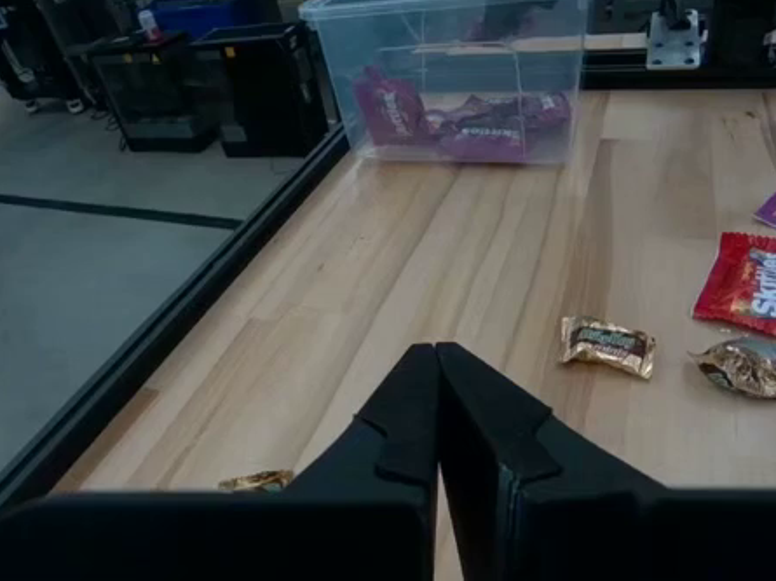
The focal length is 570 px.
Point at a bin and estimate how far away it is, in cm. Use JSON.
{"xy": [452, 54], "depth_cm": 46.3}
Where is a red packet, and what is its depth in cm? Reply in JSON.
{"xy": [775, 290], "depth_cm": 33.0}
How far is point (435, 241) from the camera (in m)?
0.45
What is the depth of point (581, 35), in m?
0.42
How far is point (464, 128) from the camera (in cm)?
50.7
